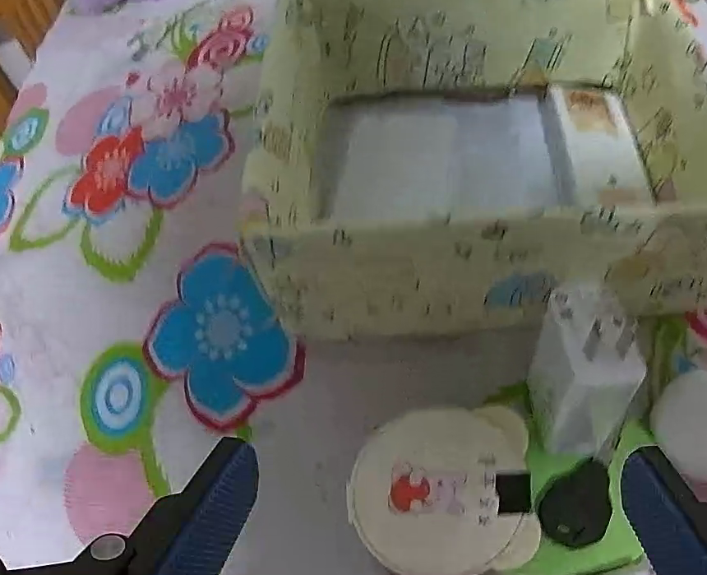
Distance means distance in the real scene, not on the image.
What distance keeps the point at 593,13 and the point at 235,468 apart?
10.28 inches

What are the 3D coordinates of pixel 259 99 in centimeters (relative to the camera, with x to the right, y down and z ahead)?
(-3.6, -6.8, 17.3)

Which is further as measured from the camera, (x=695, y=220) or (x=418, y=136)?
(x=418, y=136)

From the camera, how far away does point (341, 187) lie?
0.225 m

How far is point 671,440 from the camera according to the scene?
0.599 feet

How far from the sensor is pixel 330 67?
25.3 centimetres

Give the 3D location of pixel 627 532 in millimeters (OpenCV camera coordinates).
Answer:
(114, 106, 174)

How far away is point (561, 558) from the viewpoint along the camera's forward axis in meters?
0.173

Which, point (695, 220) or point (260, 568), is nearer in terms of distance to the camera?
point (695, 220)

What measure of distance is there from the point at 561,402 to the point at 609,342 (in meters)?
0.028

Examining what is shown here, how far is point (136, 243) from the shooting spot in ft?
0.884

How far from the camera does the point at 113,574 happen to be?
66mm

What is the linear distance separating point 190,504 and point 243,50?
0.328 m

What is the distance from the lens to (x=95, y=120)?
0.322 metres

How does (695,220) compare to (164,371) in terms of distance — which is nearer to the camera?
(695,220)

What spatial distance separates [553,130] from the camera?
0.822ft

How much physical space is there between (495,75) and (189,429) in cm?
24.4

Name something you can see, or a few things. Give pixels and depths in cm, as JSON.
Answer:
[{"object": "storage box", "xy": [505, 267], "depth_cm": 15.9}, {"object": "white charger", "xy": [584, 391], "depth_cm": 15.3}]
